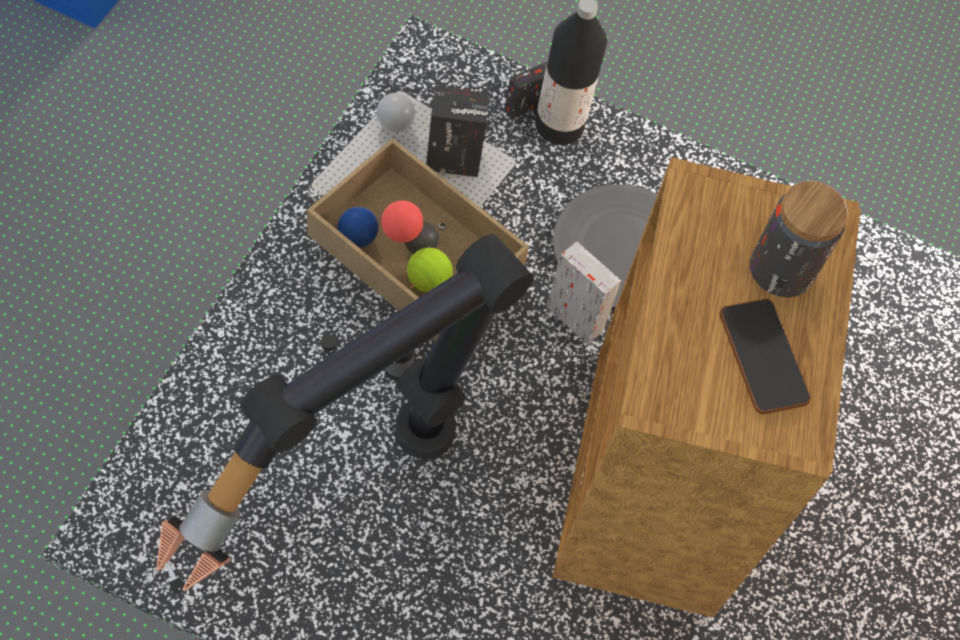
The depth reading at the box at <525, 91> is 8 ft.
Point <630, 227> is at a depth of 8 ft.
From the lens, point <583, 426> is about 7 ft away.
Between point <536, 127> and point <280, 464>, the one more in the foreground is point <280, 464>.
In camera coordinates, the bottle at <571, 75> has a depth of 7 ft.
